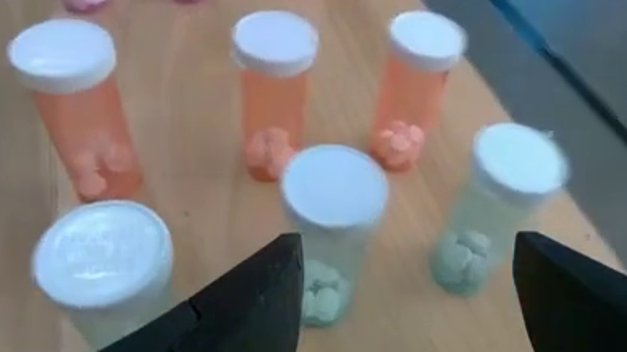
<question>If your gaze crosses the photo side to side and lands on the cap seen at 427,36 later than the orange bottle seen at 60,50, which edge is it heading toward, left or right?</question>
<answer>Right</answer>
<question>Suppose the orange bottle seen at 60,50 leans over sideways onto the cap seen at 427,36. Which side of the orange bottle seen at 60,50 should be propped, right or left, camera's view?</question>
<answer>Right</answer>
